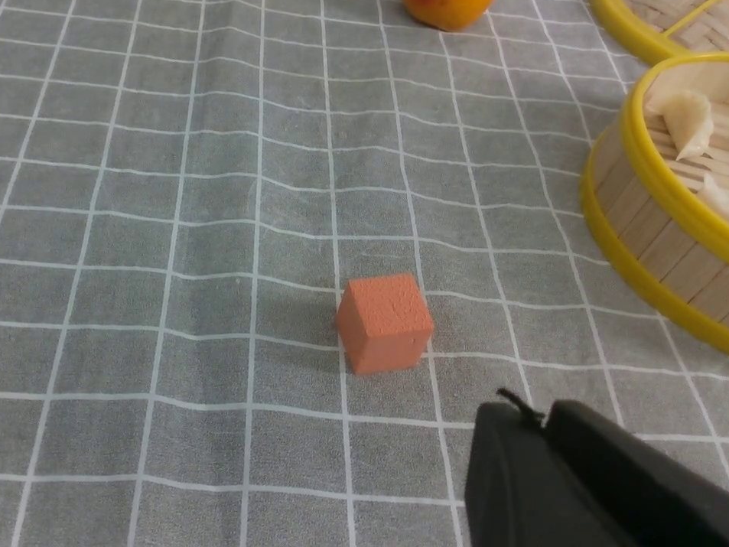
depth at the orange cube: 33.5 cm
gripper opening for the orange cube: 5.0 cm
